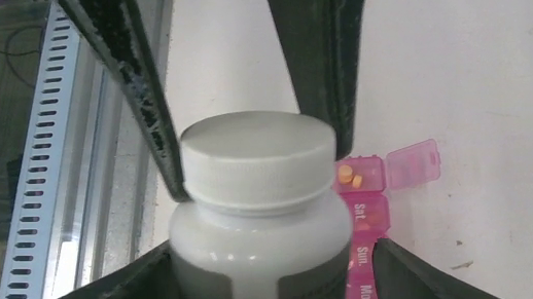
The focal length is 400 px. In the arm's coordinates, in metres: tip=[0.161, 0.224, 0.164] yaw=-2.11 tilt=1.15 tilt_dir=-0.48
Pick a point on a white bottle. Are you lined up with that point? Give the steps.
White bottle: at (260, 237)
Going straight down, the gripper lands at: (280, 247)
Gap right in the image ≈ 0.004 m
Gap up in the image ≈ -0.006 m (measured in the arm's xy plane; from this camera angle, the point appears above the landing spot)
Image right, in the arm's axes = (cos(yaw), sin(yaw)) = (cos(-2.11), sin(-2.11)) = (-0.513, -0.858)
Image up, in the arm's axes = (-sin(yaw), cos(yaw)) = (0.858, -0.513)
Move = gap right · image right + gap up · image up = 0.004 · (-0.513, -0.858) + (-0.006) · (0.858, -0.513) = (-0.007, 0.000) m
New position = tip + move = (0.161, 0.224) + (-0.007, 0.000) = (0.154, 0.224) m
Length of the move = √((-0.007)² + 0.000²) = 0.007 m
Lined up (within 0.02 m)? 0.007 < 0.02, so yes
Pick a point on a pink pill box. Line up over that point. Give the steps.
Pink pill box: at (414, 165)
Going straight down, the gripper lands at: (280, 247)
Gap right in the image ≈ 0.076 m
Gap up in the image ≈ 0.072 m
Image right, in the arm's axes = (cos(yaw), sin(yaw)) = (cos(-2.11), sin(-2.11)) = (-0.513, -0.858)
Image up, in the arm's axes = (-sin(yaw), cos(yaw)) = (0.858, -0.513)
Move = gap right · image right + gap up · image up = 0.076 · (-0.513, -0.858) + 0.072 · (0.858, -0.513) = (0.023, -0.102) m
New position = tip + move = (0.161, 0.224) + (0.023, -0.102) = (0.184, 0.122) m
Length of the move = √(0.023² + (-0.102)²) = 0.105 m
Lined up before moving (within 0.02 m)? 0.105 ≥ 0.02, so no
